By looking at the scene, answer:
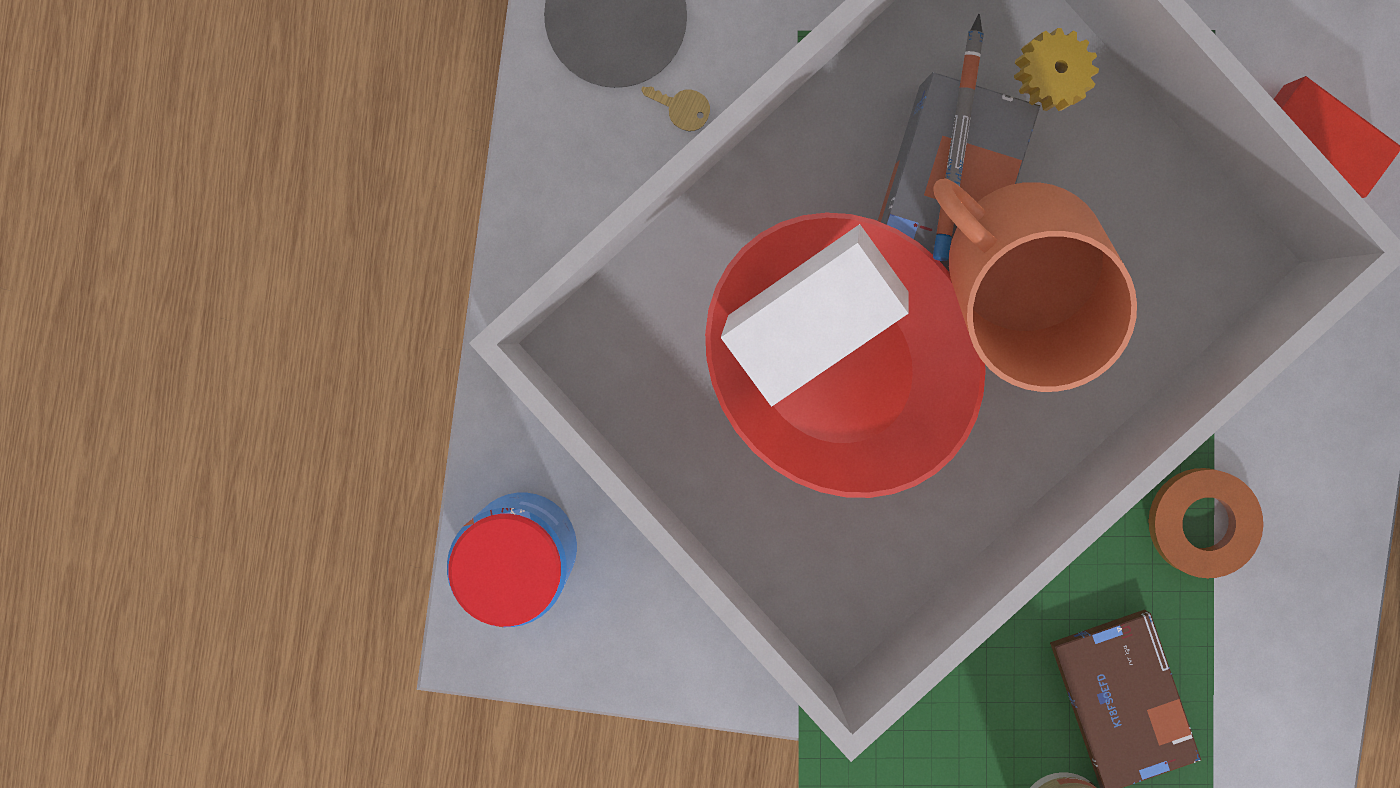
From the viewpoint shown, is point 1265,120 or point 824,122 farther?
point 824,122

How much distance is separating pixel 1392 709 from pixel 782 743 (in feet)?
1.75

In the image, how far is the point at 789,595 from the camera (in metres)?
1.40

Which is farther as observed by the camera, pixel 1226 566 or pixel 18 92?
pixel 18 92

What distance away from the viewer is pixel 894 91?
4.579 feet

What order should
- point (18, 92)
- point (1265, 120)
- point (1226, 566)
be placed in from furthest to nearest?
point (18, 92) > point (1226, 566) > point (1265, 120)

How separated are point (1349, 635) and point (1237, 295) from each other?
216 millimetres

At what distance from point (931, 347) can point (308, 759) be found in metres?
0.92

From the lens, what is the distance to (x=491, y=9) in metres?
2.02

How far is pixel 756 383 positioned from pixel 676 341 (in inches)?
6.92

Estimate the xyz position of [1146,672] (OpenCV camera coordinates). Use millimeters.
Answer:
(265, 166, 1388)

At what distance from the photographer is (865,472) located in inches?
50.26

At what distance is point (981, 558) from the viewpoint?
138.4 centimetres

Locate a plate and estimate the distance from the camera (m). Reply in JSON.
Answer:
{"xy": [868, 394], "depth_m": 1.303}

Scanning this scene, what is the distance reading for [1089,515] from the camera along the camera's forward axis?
1.25 meters

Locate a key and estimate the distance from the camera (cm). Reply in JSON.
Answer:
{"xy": [683, 107], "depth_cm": 139.4}

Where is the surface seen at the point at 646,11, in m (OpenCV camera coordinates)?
(-0.032, -0.228, 1.392)

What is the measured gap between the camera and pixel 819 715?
1237 mm

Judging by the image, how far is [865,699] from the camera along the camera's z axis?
1.29 m
